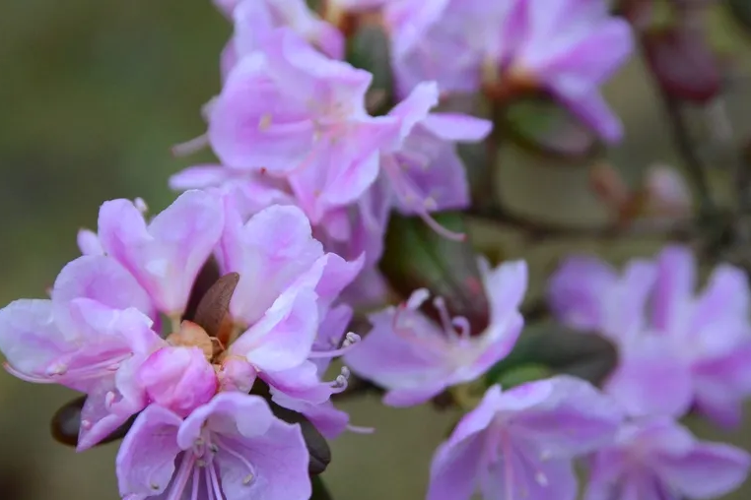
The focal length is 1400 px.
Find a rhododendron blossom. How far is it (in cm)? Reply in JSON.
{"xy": [209, 480], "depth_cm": 21.9}
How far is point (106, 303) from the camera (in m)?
0.219
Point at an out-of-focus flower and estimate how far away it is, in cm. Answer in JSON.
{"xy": [671, 333], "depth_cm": 30.1}
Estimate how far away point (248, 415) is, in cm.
20.3
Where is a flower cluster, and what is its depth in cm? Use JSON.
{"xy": [193, 365], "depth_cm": 20.9}
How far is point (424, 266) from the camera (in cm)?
25.0
